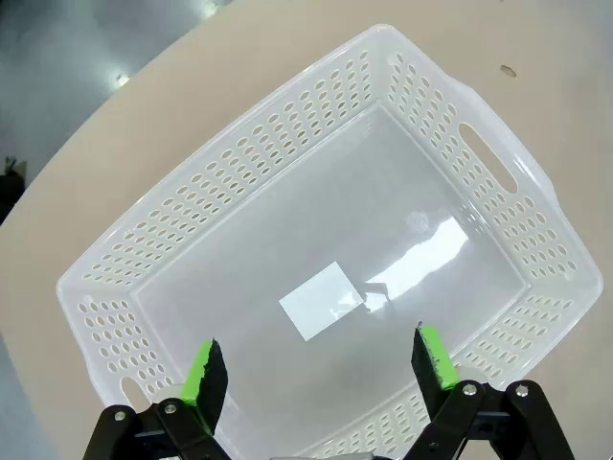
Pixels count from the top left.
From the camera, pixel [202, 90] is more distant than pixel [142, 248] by 5.4 cm.
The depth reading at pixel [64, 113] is 141.9 cm.
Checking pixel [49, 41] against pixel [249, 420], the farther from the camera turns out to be pixel [49, 41].
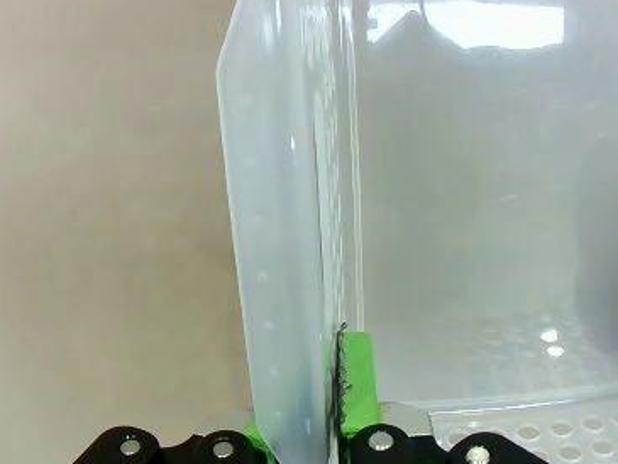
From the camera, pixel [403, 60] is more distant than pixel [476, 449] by 5.9 cm.
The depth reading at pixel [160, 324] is 21.1 cm.
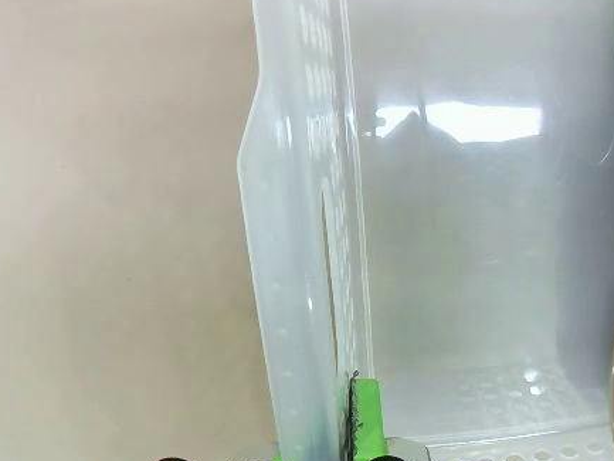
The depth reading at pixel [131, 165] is 18.7 cm.
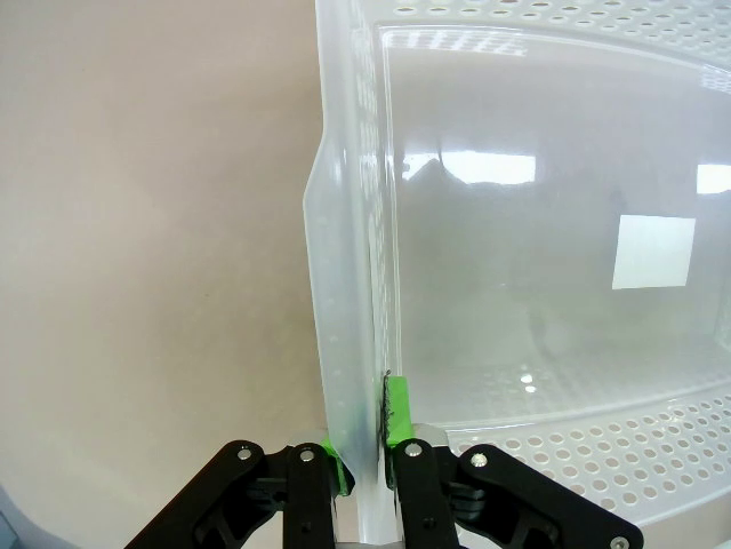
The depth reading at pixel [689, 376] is 19.3 cm.
